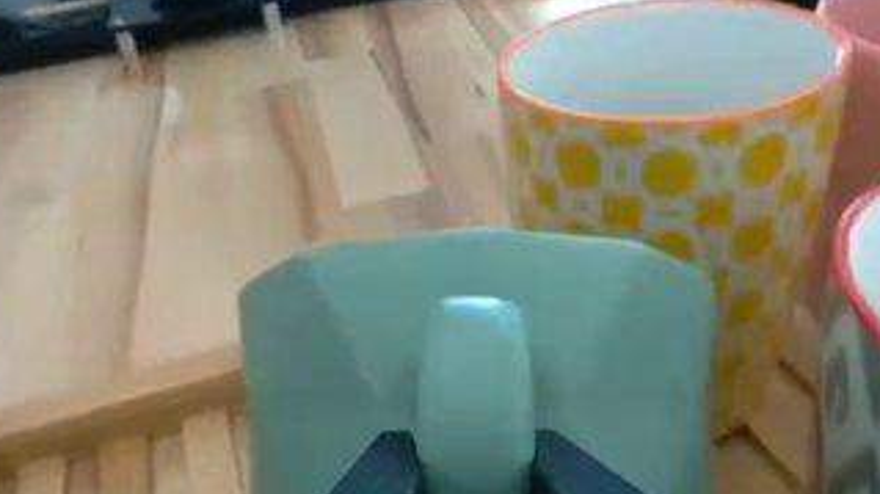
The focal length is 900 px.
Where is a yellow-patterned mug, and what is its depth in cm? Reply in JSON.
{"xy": [671, 169], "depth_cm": 20.4}
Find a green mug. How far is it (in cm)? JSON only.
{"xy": [481, 321], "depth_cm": 10.7}
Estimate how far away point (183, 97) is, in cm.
56.1
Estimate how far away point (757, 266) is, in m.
0.23
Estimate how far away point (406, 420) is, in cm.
12.9
